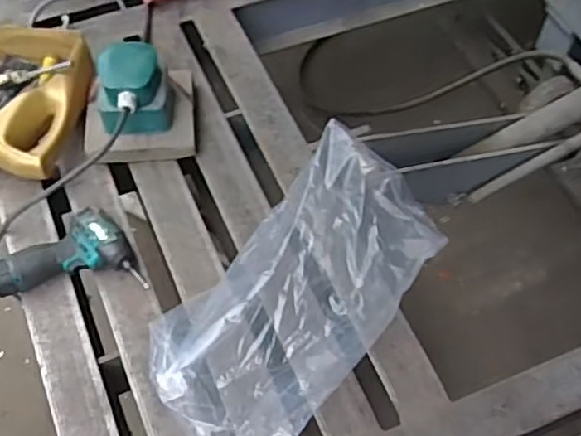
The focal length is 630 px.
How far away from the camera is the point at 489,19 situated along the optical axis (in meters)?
1.917

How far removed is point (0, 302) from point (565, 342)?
56.32 inches

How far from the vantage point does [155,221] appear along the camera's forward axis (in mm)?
1060

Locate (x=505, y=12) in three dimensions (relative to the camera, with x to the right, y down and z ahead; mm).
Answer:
(599, -560, 1858)

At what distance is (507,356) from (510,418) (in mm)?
785

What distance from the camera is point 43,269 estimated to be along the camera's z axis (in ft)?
3.141

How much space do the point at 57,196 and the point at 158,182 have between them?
0.170 meters

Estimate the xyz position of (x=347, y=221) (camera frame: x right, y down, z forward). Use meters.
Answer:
(0.081, 0.008, 0.902)

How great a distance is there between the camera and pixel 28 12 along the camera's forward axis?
1.357 metres

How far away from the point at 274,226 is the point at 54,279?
0.360 meters

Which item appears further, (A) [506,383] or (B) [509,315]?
(B) [509,315]

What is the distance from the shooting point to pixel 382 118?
189.8 centimetres

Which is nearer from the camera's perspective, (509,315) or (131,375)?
(131,375)

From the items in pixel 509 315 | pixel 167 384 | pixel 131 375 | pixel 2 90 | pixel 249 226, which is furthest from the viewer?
pixel 509 315

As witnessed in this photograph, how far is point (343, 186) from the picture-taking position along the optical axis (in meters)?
0.910

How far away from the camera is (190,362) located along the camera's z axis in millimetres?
833

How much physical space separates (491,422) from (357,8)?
1049 mm

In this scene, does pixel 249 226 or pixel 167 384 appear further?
pixel 249 226

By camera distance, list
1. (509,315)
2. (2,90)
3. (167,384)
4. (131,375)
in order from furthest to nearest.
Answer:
(509,315)
(2,90)
(131,375)
(167,384)

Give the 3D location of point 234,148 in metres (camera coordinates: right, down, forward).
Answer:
(-0.101, -0.119, 1.161)

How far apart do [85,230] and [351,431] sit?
504mm

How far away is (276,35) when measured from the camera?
4.917 feet

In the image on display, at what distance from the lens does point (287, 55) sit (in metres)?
2.041
